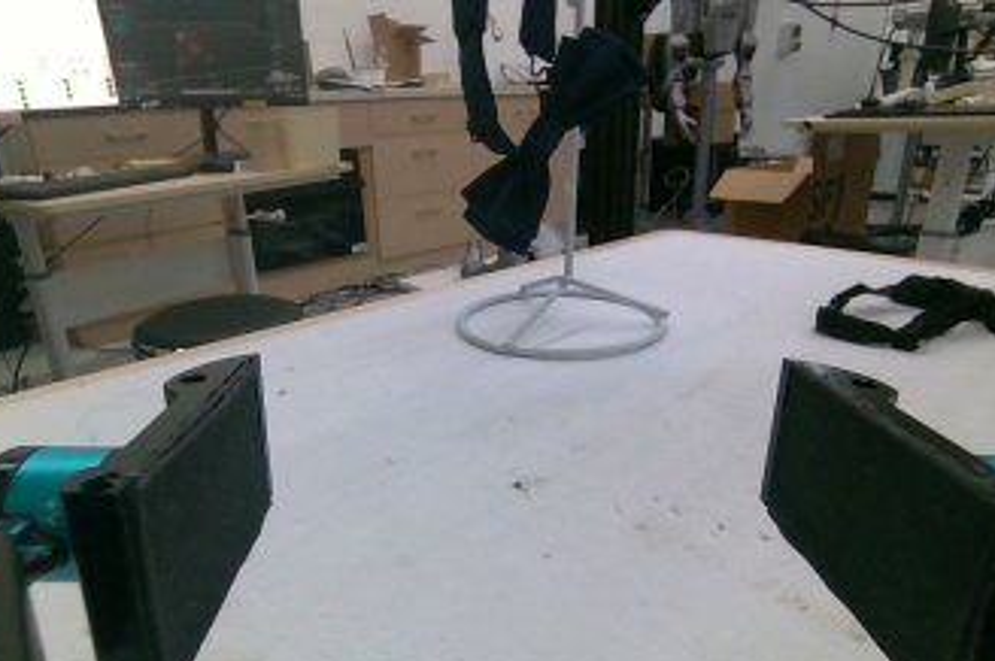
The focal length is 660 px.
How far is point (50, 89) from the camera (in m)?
1.471
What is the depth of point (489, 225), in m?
0.342
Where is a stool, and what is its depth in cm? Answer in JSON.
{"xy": [198, 322], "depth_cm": 119.7}
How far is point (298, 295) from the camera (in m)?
2.856
